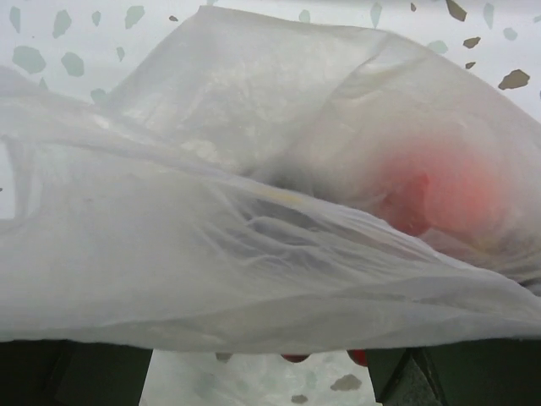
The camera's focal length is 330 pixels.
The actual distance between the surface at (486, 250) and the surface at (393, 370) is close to 0.14 m.
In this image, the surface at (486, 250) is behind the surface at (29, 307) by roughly 0.04 m.
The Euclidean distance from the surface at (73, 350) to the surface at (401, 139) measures 0.19 m.
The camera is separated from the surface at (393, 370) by 0.09 m.
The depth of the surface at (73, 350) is 0.08 m.
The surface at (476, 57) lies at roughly 0.20 m from the camera.
